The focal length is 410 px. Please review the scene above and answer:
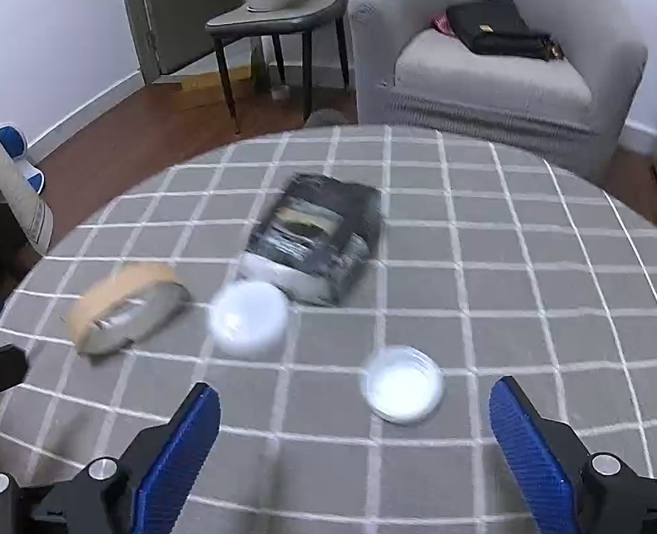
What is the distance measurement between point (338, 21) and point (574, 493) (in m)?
1.601

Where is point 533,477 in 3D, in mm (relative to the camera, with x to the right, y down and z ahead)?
(46, 48, 75)

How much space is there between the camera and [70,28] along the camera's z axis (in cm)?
148.2

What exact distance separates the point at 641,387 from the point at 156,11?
2.575m

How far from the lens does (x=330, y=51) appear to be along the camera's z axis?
1.529 metres

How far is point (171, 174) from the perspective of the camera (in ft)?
0.977

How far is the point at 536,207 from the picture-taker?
23.8 centimetres

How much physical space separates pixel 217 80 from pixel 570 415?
1836mm

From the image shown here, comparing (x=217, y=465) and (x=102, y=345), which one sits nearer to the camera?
(x=217, y=465)

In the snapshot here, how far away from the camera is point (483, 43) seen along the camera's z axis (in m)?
0.885

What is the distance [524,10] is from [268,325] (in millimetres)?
1320

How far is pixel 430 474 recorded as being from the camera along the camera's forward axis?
138 millimetres

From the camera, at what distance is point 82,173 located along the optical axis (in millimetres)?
1426

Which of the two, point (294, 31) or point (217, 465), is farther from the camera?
point (294, 31)

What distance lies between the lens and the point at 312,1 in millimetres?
1184

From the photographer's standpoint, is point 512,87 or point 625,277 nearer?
point 625,277

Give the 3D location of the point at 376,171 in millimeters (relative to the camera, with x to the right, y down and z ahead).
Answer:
(32, -66, 275)
